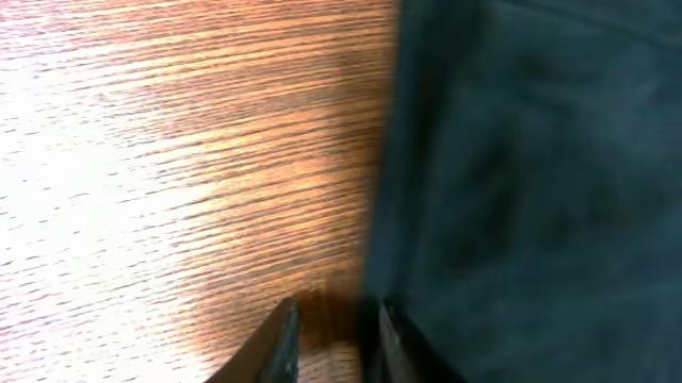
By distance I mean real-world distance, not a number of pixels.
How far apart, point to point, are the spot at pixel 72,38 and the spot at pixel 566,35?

~147 millimetres

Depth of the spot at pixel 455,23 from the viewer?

~106 millimetres

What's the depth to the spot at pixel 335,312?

~104 millimetres

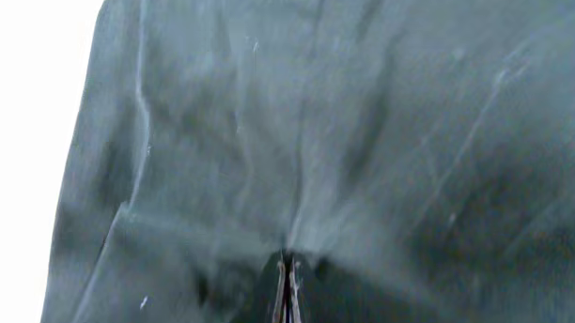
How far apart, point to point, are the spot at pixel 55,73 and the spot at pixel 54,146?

~26 millimetres

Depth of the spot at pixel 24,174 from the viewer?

~104 millimetres

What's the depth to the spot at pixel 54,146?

~107 millimetres

